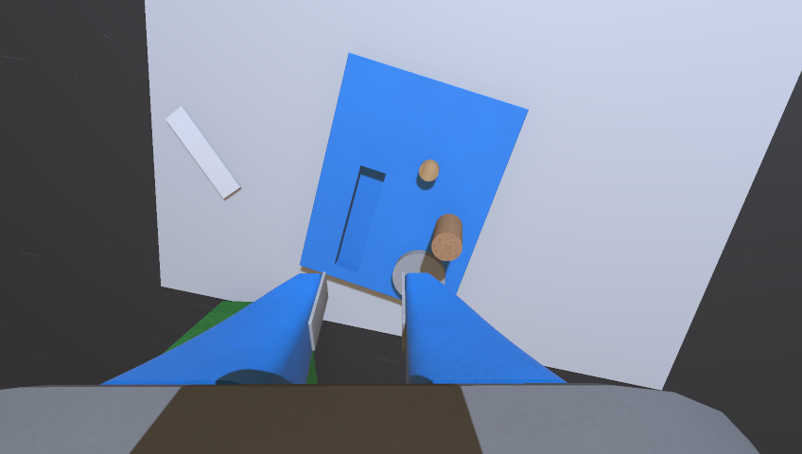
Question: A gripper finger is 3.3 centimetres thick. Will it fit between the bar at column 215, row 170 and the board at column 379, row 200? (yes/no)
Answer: Yes

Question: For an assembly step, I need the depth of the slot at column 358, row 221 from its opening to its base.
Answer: 1.0 centimetres

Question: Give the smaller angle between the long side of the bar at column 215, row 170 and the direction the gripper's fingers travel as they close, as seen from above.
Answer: 58 deg

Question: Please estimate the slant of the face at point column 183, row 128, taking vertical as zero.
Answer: 90 deg

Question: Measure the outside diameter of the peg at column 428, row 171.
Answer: 1.4 centimetres

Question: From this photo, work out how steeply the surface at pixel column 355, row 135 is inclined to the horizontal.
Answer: 0 deg

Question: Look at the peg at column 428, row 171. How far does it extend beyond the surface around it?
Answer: 1.0 centimetres

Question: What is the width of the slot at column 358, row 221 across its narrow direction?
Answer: 2.0 centimetres

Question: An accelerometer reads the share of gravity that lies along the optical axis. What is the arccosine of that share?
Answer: 20 deg

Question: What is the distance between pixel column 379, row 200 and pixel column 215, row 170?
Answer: 13.7 centimetres

